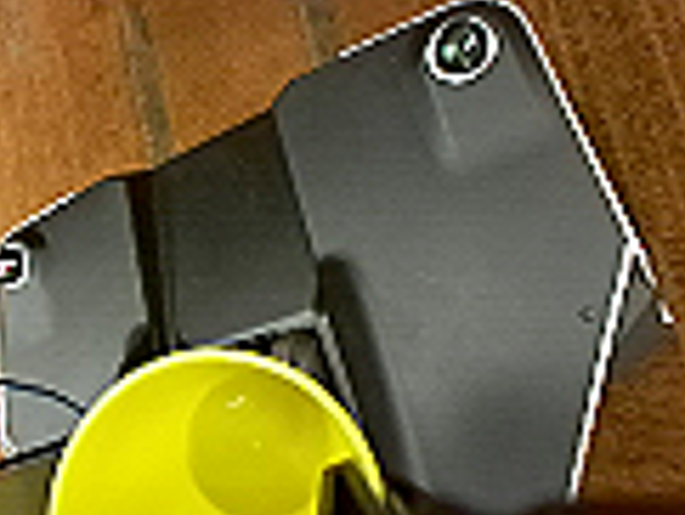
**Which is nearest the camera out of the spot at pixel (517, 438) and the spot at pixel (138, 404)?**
The spot at pixel (138, 404)

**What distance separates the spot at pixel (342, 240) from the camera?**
470 millimeters

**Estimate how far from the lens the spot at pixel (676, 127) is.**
638 millimeters

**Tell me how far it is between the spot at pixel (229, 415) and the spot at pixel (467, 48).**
390 millimeters

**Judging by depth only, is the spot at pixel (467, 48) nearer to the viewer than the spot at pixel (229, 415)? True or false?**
False

